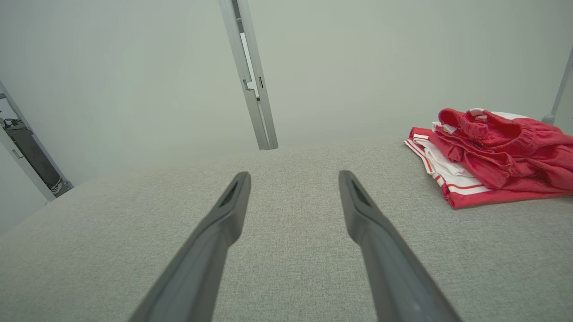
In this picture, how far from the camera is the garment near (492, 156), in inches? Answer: 10.1 in from the camera.
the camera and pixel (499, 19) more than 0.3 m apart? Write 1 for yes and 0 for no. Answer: 1
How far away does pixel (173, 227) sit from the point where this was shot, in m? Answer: Maybe 0.316 m.
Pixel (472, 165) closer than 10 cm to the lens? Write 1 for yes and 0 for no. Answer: 0
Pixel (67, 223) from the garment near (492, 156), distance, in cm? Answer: The distance is about 66.7 cm.
